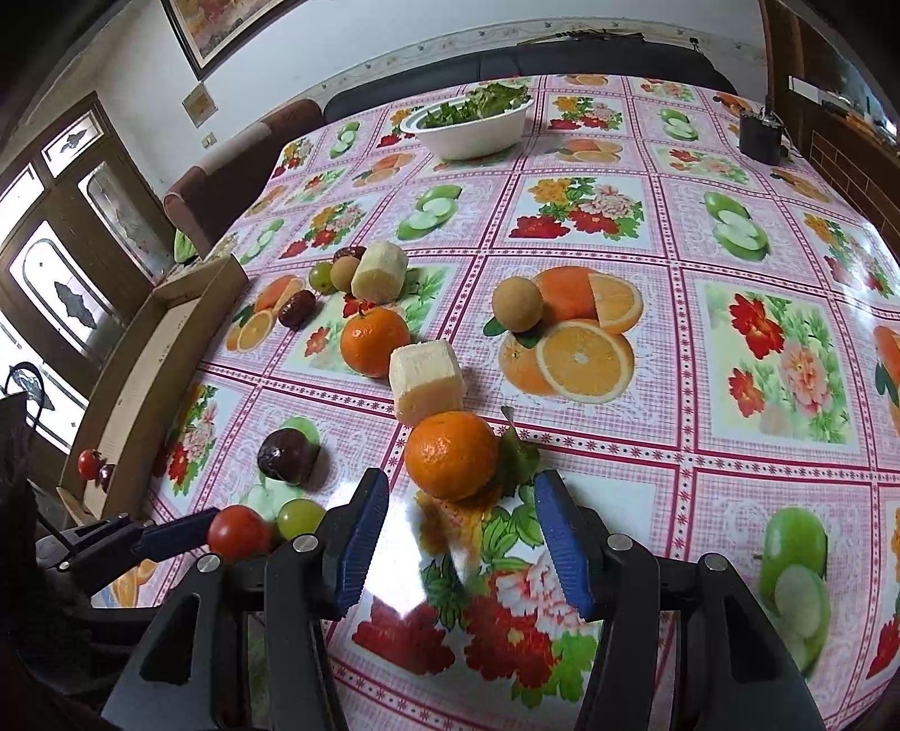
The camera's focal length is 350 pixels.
The vertical direction in the picture that takes the tan round fruit at 517,303 to the orange at 451,452 is down.
In camera directions, the pale cut fruit chunk at 426,377 must be moved to the tan round fruit at 517,303 by 0.040 metres right, 0.036 metres up and 0.020 metres forward.
